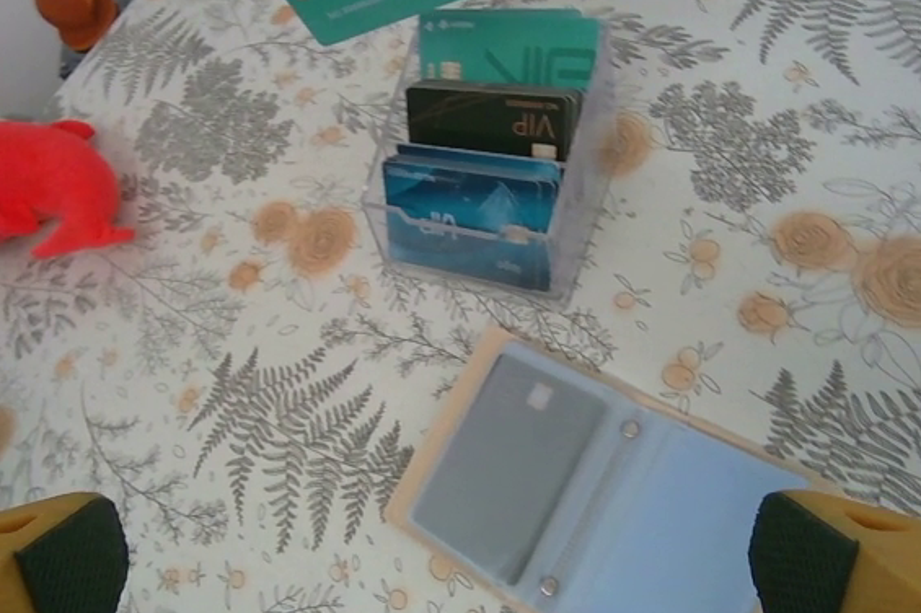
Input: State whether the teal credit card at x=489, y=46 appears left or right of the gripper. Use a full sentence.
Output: To bring the tool in line with the teal credit card at x=489, y=46, nudge it right.
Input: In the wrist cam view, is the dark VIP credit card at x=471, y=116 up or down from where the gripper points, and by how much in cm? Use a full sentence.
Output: In the wrist view, the vertical jog that puts the tool tip in line with the dark VIP credit card at x=471, y=116 is 1 centimeter up.
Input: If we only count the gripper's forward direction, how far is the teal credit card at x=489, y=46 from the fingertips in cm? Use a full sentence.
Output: In the gripper's forward direction, the gap from the tips to the teal credit card at x=489, y=46 measures 26 centimeters.
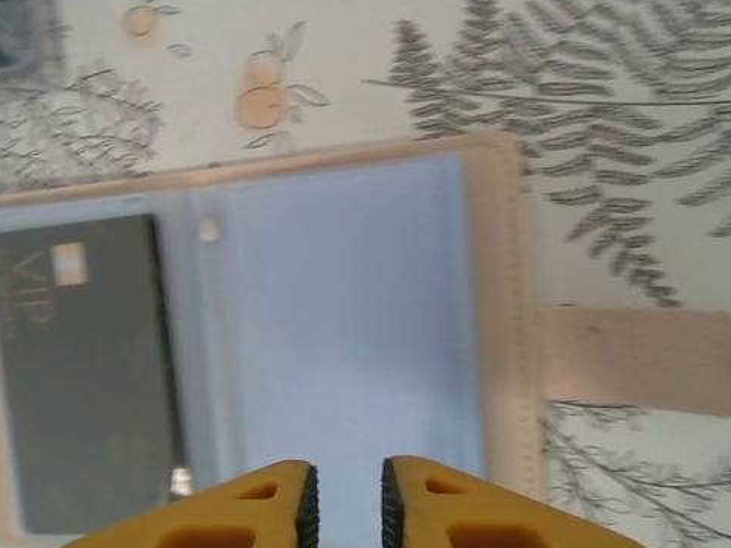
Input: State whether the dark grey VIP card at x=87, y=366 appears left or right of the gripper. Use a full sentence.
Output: To bring the tool in line with the dark grey VIP card at x=87, y=366, nudge it left.
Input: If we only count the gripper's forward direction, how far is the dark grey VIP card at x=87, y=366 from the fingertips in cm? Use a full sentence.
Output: In the gripper's forward direction, the gap from the tips to the dark grey VIP card at x=87, y=366 measures 7 centimeters.
